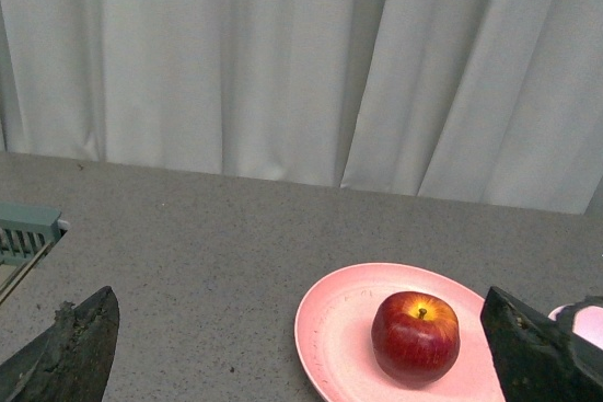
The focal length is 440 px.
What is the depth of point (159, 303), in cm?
48.3
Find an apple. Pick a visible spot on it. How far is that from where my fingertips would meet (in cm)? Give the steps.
Where the fingertips would meet: at (299, 300), depth: about 10.2 cm
Apple: at (415, 335), depth: about 36.7 cm
Ahead = object depth - fingertip depth = 36.7 - 10.2 = 26.5 cm
Right of the fingertips: about 12.5 cm
Down from the fingertips: about 7.8 cm
Straight-line distance = sqrt(ahead^2 + right^2 + down^2) = sqrt(26.5^2 + 12.5^2 + 7.8^2) = 30.3 cm
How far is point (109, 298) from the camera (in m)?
0.094
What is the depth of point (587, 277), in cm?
56.6
